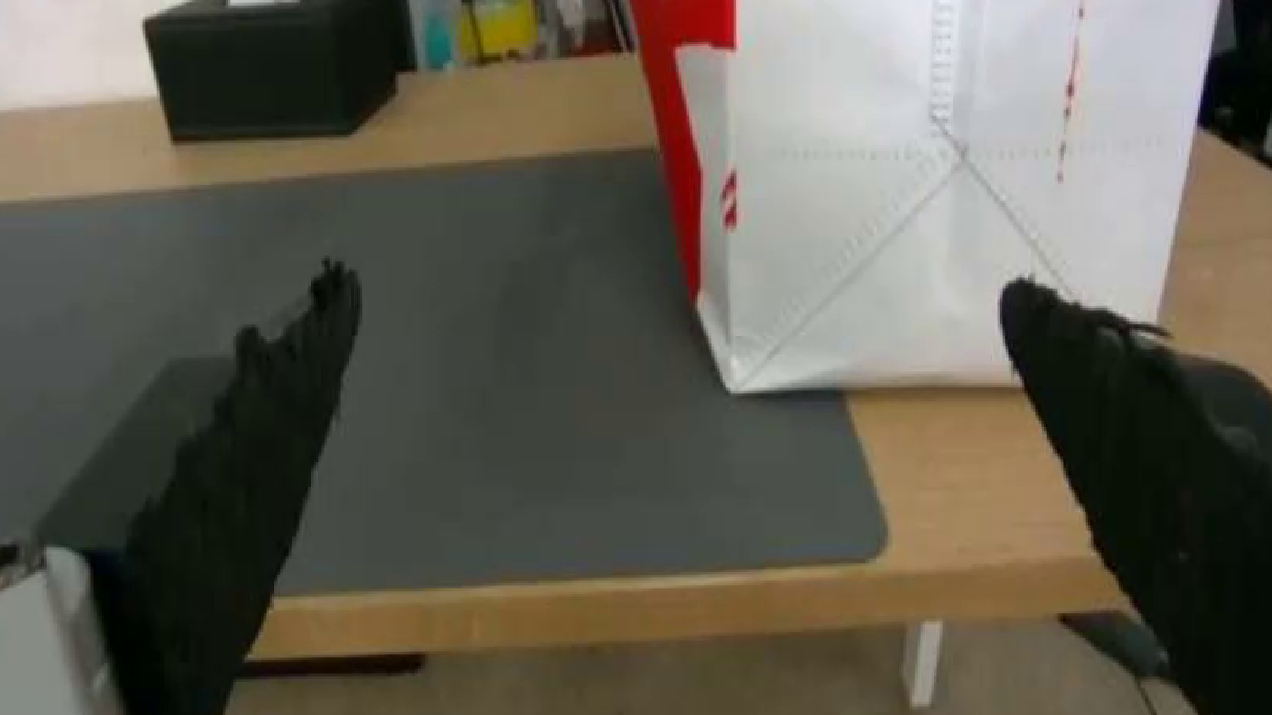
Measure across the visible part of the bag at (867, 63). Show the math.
Real span ≈ 25.5 cm
Edges: (643, 63), (1205, 63)
Span in the image = 1205 - 643 = 562 px
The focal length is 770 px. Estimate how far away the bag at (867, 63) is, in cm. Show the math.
Distance = focal length * real span / span in the image = 770 * 25.5 / 562 = 34.9 cm
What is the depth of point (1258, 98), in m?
1.556
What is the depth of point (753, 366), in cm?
39.4
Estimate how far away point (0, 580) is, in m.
0.067
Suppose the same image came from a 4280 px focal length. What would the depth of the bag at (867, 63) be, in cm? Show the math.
Distance = focal length * real span / span in the image = 4280 * 25.5 / 562 = 194.2 cm
